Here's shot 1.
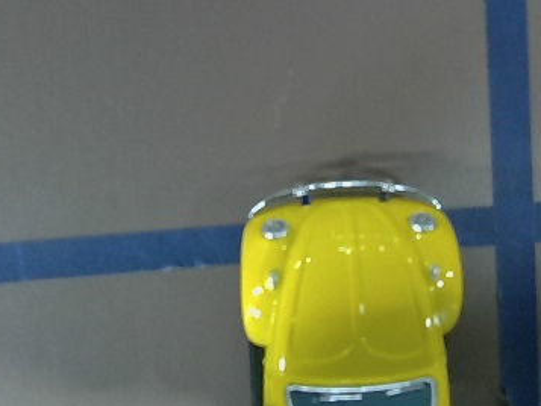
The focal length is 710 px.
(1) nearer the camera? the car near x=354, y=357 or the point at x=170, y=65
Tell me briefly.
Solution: The car near x=354, y=357, by the look of it.
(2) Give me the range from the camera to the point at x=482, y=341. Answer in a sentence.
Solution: I'd say 17.9 cm.
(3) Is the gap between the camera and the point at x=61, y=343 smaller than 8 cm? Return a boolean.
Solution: false
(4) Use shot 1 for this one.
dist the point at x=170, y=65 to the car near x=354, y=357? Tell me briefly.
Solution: Straight line: 8.2 cm.
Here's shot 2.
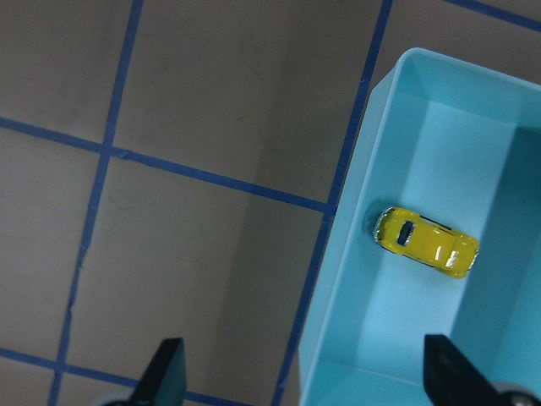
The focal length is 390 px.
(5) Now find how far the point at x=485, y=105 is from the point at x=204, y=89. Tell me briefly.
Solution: Around 27.2 cm, point to point.
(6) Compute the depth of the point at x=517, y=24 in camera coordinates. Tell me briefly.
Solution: Approximately 39.0 cm.
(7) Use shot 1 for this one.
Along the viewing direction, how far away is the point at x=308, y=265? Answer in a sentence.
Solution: I'd estimate 14.2 cm.
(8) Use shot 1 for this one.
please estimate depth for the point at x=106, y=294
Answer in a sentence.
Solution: That's 18.2 cm.
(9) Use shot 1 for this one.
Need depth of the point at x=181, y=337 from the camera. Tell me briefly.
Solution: Around 18.3 cm.
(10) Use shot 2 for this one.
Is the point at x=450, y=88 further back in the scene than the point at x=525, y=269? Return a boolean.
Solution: false
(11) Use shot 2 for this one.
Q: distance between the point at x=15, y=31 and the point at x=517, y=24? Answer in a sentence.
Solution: I get 49.7 cm.
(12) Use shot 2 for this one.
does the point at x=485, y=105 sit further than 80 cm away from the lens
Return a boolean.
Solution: false
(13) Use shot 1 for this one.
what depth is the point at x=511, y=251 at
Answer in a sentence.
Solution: It's roughly 17.5 cm from the lens.
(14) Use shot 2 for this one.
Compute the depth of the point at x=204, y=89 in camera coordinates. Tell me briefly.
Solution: Looks like 39.3 cm.
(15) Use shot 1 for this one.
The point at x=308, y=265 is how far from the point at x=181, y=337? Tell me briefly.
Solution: About 5.6 cm, straight-line.
